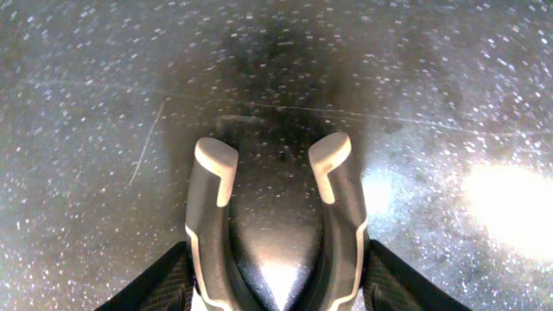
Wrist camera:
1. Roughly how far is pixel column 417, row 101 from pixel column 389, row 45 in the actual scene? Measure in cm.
1.9 centimeters.
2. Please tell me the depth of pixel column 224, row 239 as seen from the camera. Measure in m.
0.090 meters.
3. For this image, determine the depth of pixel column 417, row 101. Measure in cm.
8.6 centimeters.
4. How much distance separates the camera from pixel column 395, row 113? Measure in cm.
8.7 centimeters.
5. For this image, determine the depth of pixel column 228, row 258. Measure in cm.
9.2 centimeters.
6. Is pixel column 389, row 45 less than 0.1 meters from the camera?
Yes.
